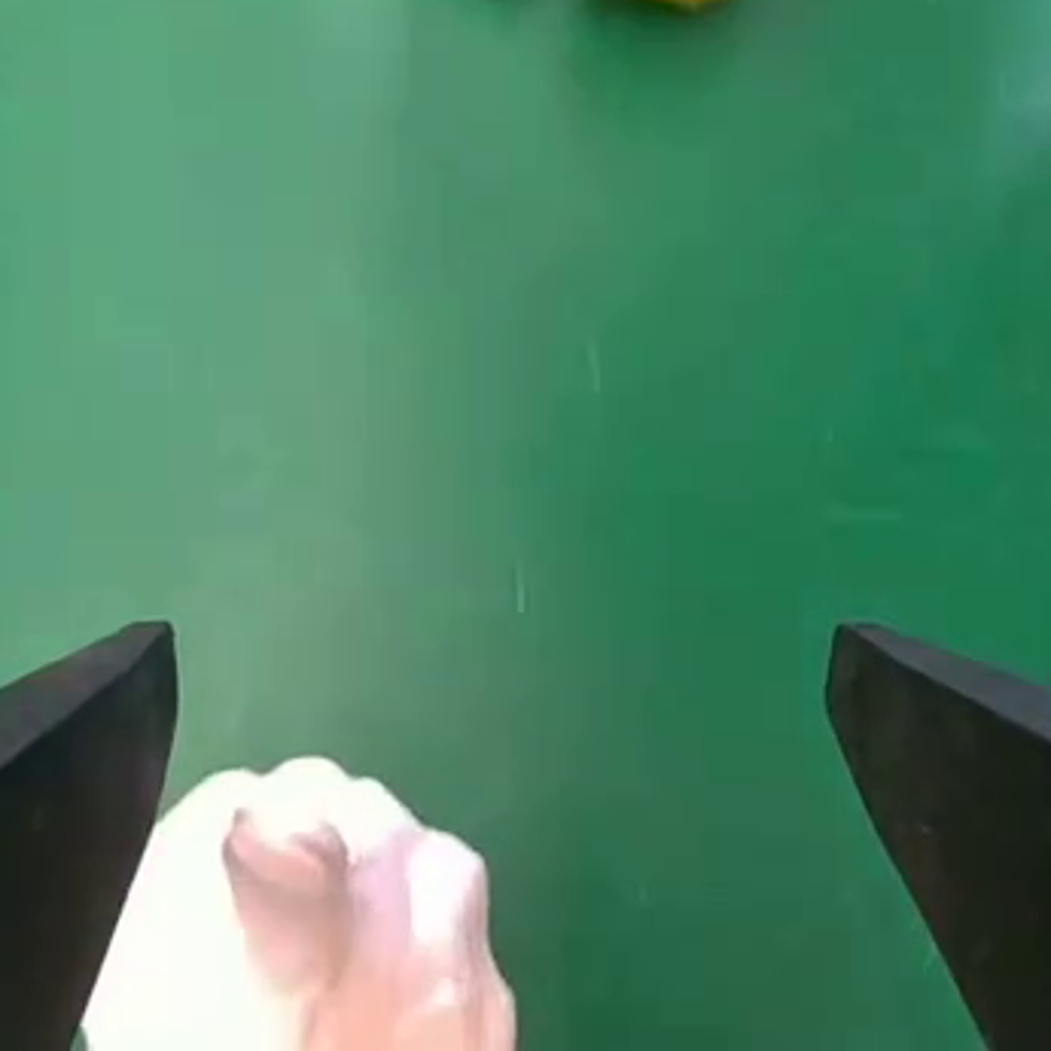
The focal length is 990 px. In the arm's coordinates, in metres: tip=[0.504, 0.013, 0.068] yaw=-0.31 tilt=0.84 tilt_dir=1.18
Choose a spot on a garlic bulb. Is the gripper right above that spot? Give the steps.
Garlic bulb: pixel (306, 927)
Where the gripper would land: (447, 802)
Error right in the picture ≈ -0.021 m
Error up in the picture ≈ -0.025 m
Picture right, in the arm's axes = (cos(yaw), sin(yaw)) = (cos(-0.31), sin(-0.31)) = (0.952, -0.305)
Picture up, in the arm's axes = (-sin(yaw), cos(yaw)) = (0.305, 0.952)
Move = error right × picture right + error up × picture up = -0.021 × (0.952, -0.305) + (-0.025) × (0.305, 0.952) = (-0.028, -0.017) m
Target = tip + move = (0.504, 0.013) + (-0.028, -0.017) = (0.476, -0.004) m
Distance to move = √((-0.028)² + (-0.017)²) = 0.033 m
Lined up (within 0.02 m)? 0.033 ≥ 0.02, so no
